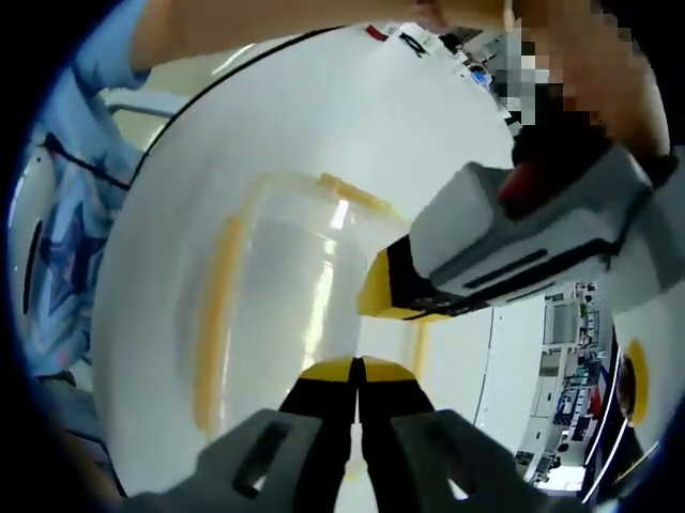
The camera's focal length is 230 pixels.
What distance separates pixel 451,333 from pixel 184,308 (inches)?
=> 12.8 inches
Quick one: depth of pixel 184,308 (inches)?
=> 5.4 inches
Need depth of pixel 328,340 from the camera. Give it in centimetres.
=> 20.0 centimetres
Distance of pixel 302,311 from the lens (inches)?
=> 7.6 inches
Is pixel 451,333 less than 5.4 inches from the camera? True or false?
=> false
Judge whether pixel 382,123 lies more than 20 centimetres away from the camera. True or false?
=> true
